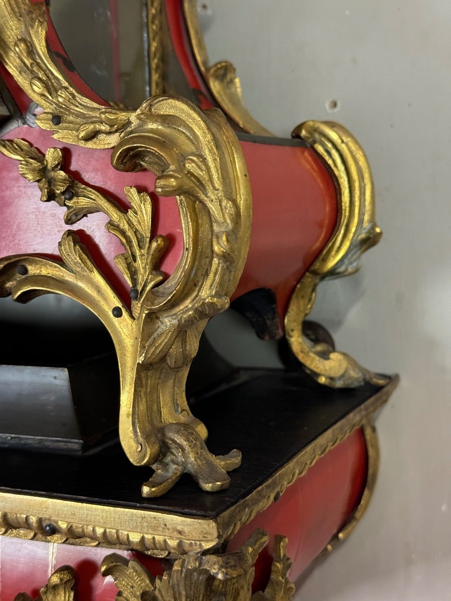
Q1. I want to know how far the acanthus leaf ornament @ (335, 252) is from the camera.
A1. 0.595 m.

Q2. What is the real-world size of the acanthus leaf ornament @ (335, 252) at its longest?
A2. 0.160 m.

